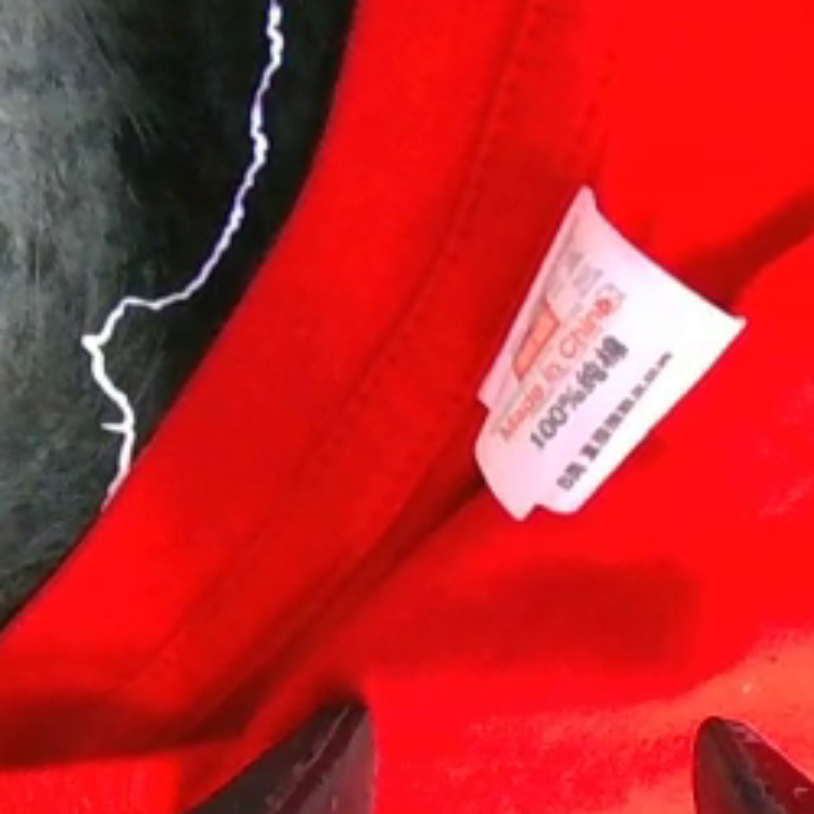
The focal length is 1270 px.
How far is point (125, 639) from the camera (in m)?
0.150
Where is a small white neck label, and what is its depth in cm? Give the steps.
Location: (613, 340)
Edges: (516, 323), (645, 433)
Apparent size = sqrt((645 - 516)^2 + (433 - 323)^2) = 170 px
True size: about 1.8 cm
Depth = focal length * true size / apparent size = 1270 * 1.8 / 170 = 13.4 cm
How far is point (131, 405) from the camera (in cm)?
13.5
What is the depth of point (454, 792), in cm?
16.8
